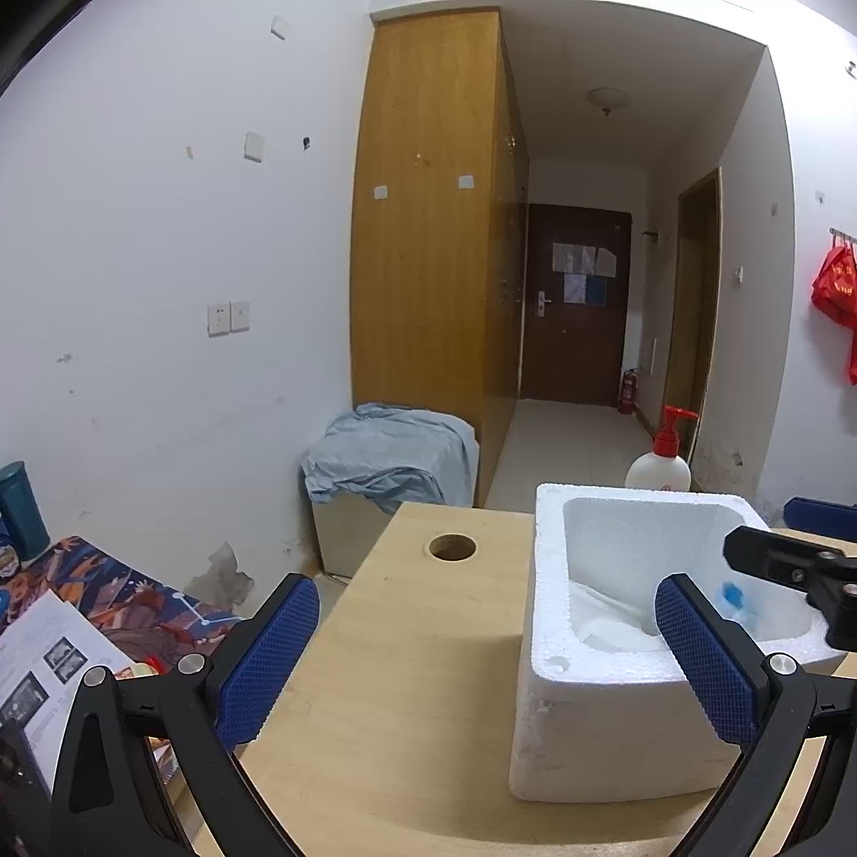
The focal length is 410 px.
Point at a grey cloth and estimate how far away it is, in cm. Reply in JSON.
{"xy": [393, 456], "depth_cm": 138.3}
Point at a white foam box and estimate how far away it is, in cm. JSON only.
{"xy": [609, 727], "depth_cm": 15.3}
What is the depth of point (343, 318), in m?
1.560
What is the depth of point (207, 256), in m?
0.757
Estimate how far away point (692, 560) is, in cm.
29.2
